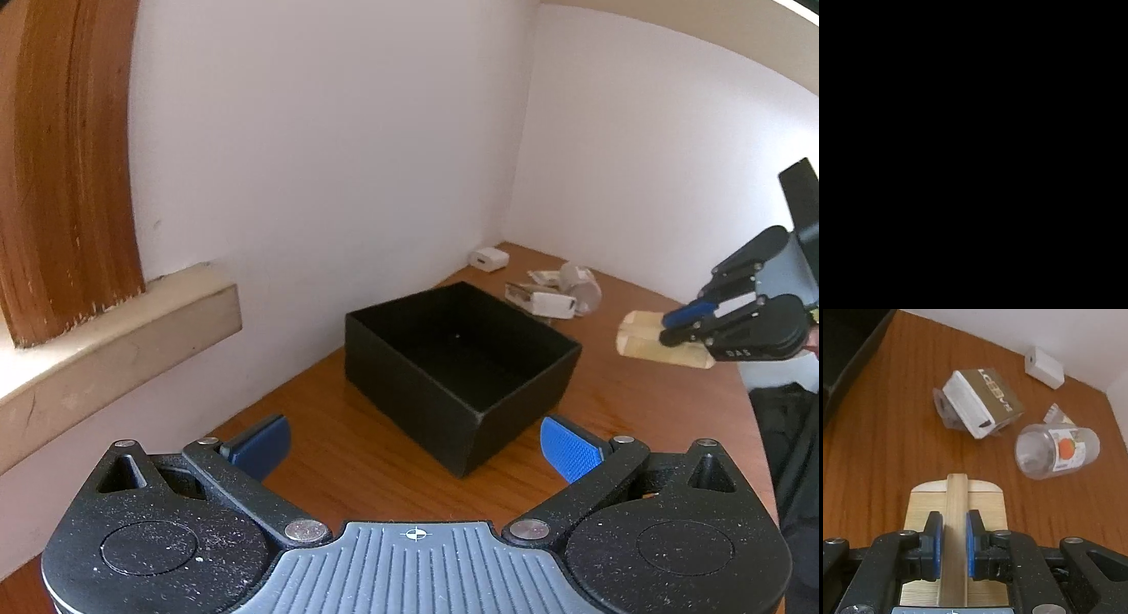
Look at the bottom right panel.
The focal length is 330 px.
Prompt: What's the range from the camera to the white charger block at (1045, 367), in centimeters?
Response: 38.8 centimeters

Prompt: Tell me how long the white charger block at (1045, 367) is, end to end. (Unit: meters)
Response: 0.060 meters

